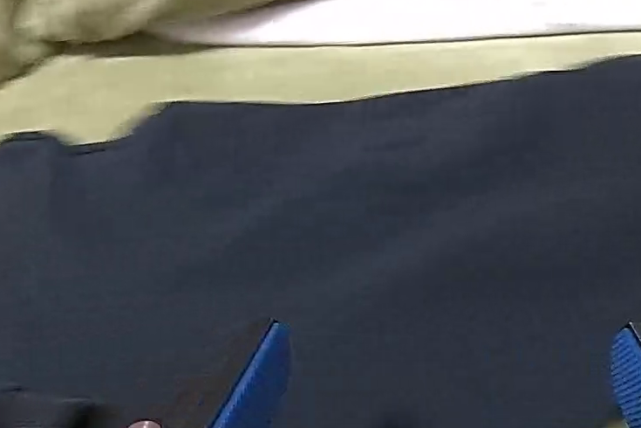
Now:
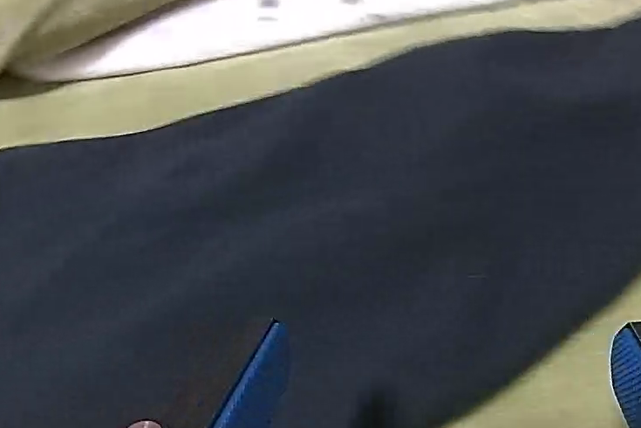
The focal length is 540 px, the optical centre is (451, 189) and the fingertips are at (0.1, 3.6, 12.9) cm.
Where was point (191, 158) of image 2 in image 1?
[375, 136]
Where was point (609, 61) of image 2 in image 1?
out of view
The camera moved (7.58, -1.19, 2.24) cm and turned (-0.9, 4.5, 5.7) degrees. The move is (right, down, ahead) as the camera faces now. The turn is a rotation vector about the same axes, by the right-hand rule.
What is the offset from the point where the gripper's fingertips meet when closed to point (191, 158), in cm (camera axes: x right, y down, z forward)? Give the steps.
In image 1: (375, 136)
Lens distortion: too large to triangulate
Depth: about 24.5 cm
Right of the camera: about -12.9 cm
Down from the camera: about -1.5 cm
From the fingertips = (right, down, depth) - fingertips = (-12.9, -1.5, 24.5) - (0.1, 3.6, 12.9) = (-13.0, -5.1, 11.6) cm
Is that point where the fingertips would close? no
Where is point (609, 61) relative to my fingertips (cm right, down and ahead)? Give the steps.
In image 1: out of view, so can't triangulate
Depth: about 25.0 cm
Right of the camera: about 7.7 cm
Down from the camera: about -6.2 cm
From the fingertips = (right, down, depth) - fingertips = (7.7, -6.2, 25.0) - (0.1, 3.6, 12.9) = (7.6, -9.8, 12.1) cm
Is that point where the fingertips would close? no
